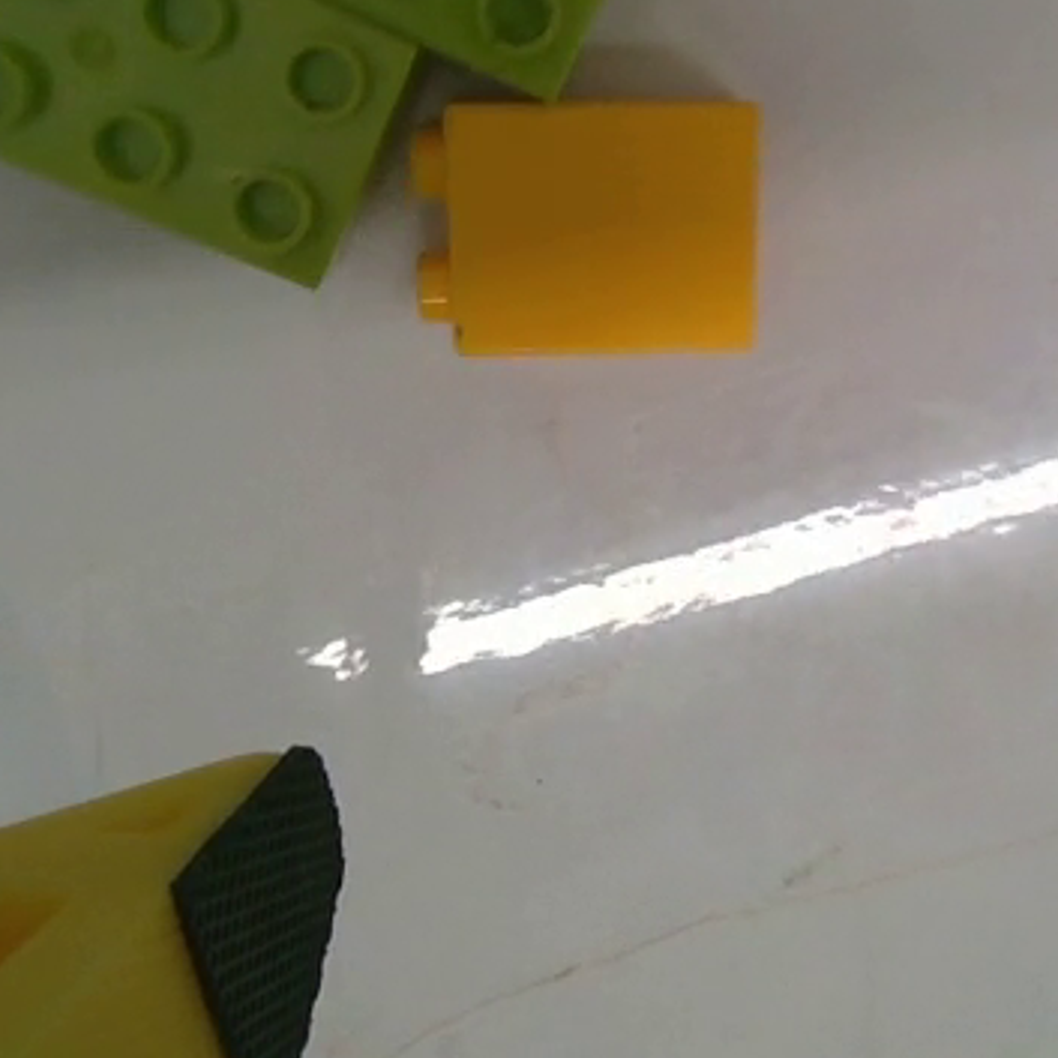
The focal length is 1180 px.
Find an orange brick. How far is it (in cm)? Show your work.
Position in the image: (600, 226)
Endpoints: (445, 227), (756, 227)
Apparent span = 756 - 445 = 311 px
True span ≈ 3.8 cm
Depth = focal length * true span / apparent span = 1180 * 3.8 / 311 = 14.4 cm
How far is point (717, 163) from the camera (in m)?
0.146
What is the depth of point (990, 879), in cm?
19.9
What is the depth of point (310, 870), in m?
0.088
